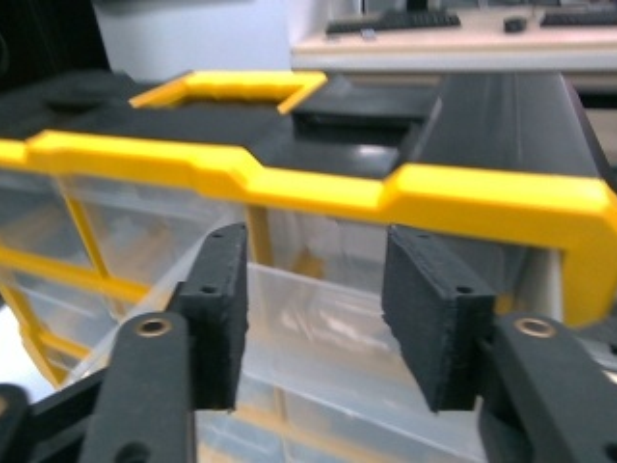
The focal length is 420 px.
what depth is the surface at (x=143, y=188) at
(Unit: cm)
Depth: 19.5cm.
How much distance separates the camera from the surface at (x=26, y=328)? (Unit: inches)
13.9in.
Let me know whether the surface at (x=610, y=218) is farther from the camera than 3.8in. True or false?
true
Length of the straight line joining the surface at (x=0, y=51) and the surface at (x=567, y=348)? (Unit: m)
I get 1.633m.
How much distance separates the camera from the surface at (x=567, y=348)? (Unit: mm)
Around 66mm.
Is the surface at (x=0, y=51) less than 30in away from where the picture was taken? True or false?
false
